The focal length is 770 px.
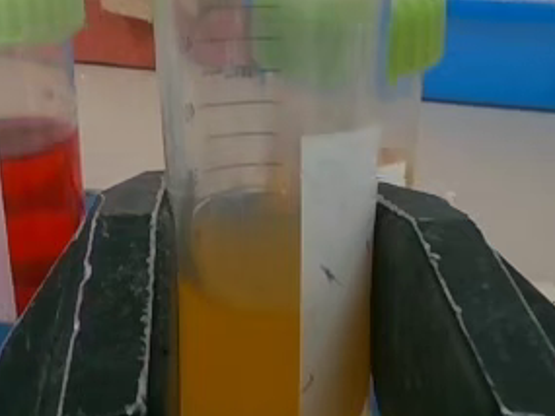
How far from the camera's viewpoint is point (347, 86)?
0.254 feet

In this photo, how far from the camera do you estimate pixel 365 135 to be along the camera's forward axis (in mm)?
81

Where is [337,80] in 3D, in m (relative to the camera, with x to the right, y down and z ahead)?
(0.006, -0.013, 0.077)

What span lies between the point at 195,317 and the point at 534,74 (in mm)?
342

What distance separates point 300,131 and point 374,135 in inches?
0.40

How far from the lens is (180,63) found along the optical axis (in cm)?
7.8

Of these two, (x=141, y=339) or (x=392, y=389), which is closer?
(x=141, y=339)

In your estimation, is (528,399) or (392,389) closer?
(528,399)

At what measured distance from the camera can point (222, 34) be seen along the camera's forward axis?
0.07m

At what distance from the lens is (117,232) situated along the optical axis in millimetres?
75

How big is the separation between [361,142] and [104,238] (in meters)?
0.03

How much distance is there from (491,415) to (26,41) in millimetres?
107

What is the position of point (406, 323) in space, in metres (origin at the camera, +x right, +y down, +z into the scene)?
(0.012, 0.011, 0.078)

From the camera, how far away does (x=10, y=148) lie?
0.479ft

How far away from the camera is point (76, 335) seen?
2.46 inches

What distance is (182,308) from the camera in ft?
0.28
